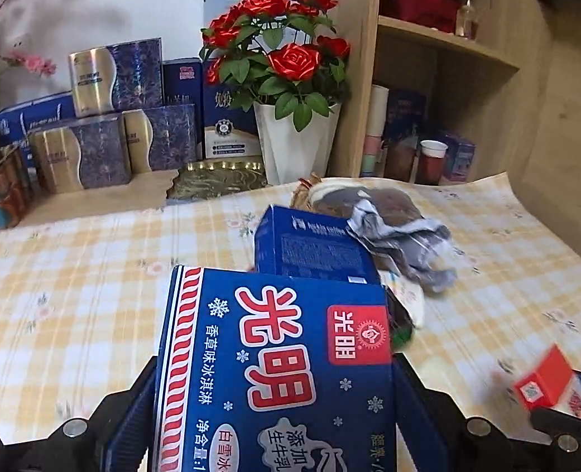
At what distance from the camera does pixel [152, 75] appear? about 648 mm
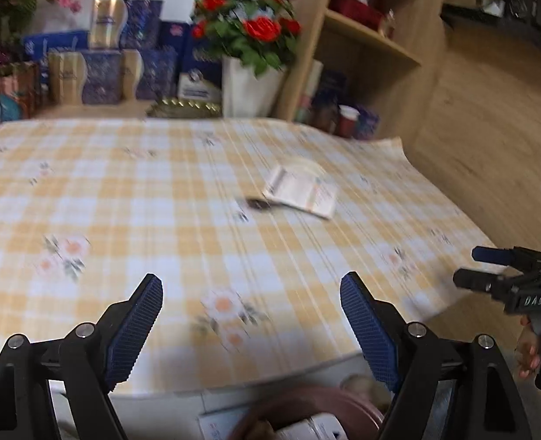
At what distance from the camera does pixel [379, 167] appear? about 687 mm
